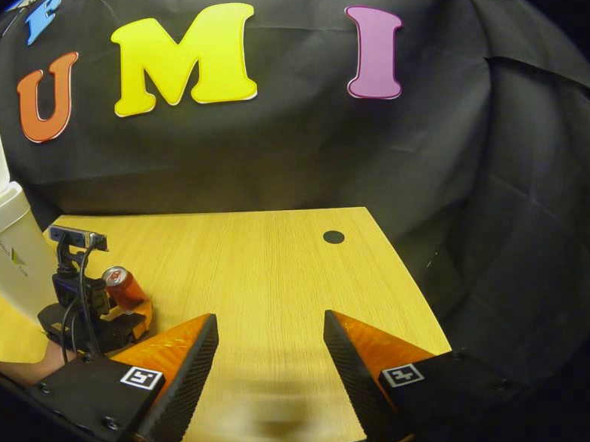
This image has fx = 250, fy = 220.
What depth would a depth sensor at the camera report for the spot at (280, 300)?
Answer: 45.8 centimeters
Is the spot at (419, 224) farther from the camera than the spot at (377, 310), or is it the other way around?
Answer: The spot at (419, 224)
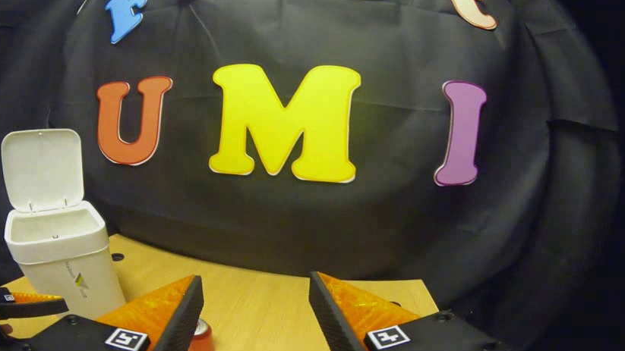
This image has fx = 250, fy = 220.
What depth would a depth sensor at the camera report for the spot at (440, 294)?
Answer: 72.6 centimeters
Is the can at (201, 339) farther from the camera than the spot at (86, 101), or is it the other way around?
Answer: The spot at (86, 101)
